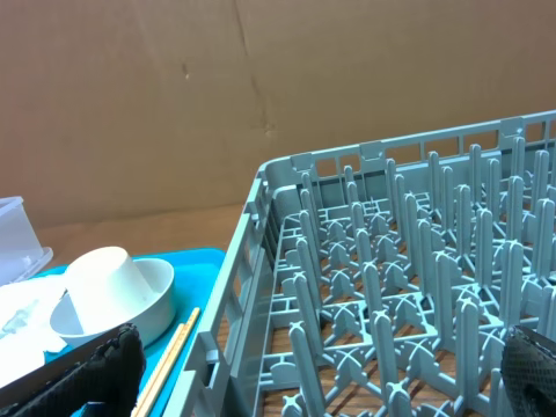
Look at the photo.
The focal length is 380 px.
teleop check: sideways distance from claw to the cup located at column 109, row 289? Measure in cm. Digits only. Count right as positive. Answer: -20.2
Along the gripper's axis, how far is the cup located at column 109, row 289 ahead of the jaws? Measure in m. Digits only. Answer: 0.216
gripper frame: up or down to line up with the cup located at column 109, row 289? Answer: down
